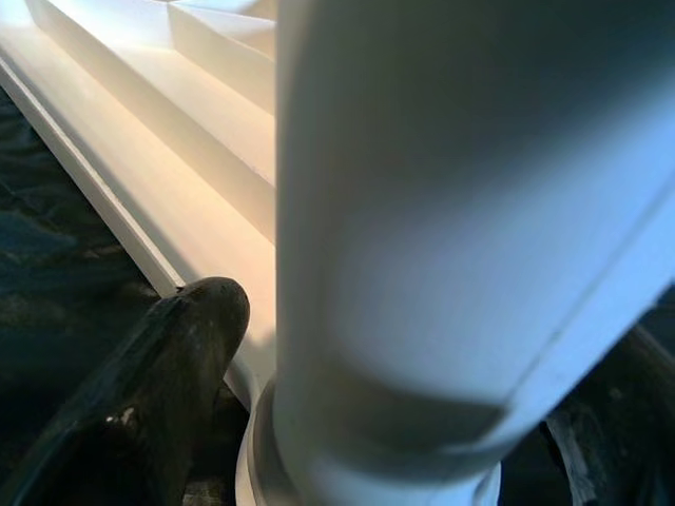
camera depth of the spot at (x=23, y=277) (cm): 14.6
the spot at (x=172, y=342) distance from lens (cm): 6.7
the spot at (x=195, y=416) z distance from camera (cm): 7.4
